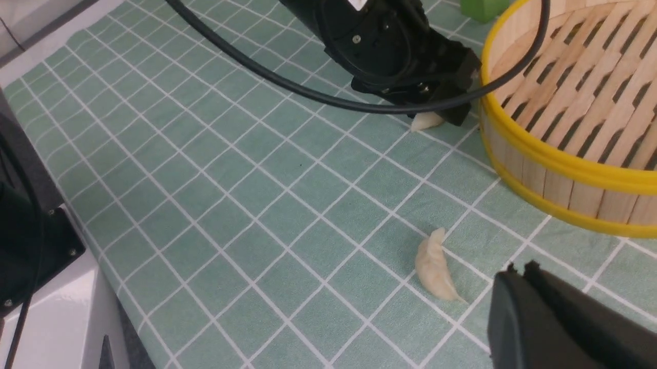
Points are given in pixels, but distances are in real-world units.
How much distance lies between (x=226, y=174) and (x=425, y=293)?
235 mm

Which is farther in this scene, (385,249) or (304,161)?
(304,161)

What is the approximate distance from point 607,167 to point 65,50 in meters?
0.757

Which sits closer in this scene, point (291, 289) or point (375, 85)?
point (375, 85)

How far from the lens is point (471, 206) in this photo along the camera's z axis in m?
0.368

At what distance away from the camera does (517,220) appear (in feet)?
1.153

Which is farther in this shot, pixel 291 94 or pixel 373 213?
pixel 291 94

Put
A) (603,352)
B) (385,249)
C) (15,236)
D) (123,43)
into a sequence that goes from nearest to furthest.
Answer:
(603,352) < (385,249) < (15,236) < (123,43)

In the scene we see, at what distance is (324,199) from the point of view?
0.413 meters

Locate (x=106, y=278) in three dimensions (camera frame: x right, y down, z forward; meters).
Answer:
(-0.229, 0.084, 0.462)

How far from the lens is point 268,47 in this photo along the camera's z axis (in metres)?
0.570

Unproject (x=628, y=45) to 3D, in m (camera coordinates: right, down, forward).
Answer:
(0.242, -0.123, 0.389)

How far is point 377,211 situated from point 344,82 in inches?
6.74

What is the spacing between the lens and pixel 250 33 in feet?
1.968

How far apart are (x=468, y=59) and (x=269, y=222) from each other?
213 mm

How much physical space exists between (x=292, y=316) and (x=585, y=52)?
1.062 feet

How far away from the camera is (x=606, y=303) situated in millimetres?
302

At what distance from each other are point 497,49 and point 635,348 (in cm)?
35.7

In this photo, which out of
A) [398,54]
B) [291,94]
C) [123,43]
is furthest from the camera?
[123,43]

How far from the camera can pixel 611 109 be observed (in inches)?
13.91

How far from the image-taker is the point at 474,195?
0.373 metres

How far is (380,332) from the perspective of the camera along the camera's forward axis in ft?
1.085

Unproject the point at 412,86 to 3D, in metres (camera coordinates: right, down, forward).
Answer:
(0.055, -0.078, 0.343)
